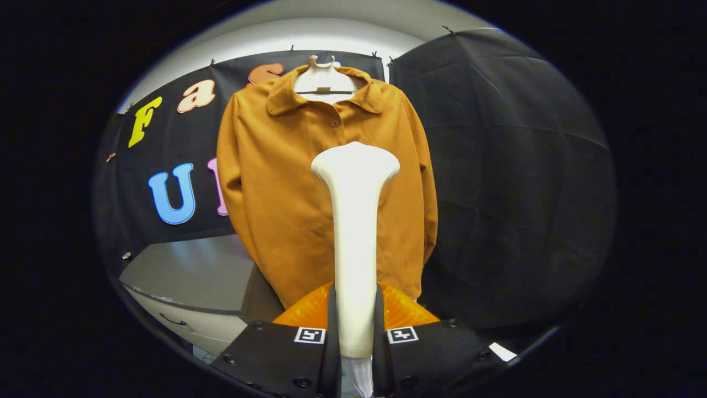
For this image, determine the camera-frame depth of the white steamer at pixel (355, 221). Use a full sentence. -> From the lens, the white steamer at pixel (355, 221) is about 129 millimeters away.
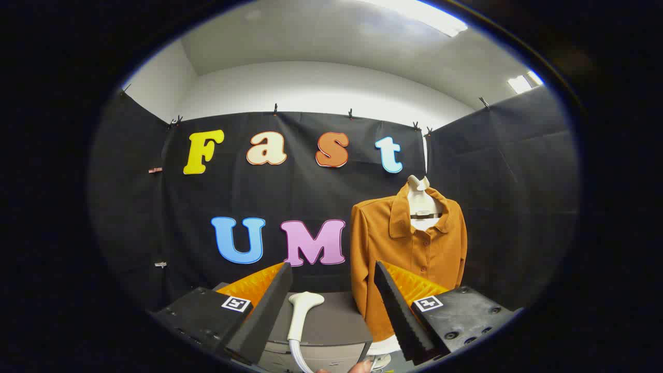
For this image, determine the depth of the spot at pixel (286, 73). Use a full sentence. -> From the lens, the spot at pixel (286, 73) is about 1052 millimeters away.
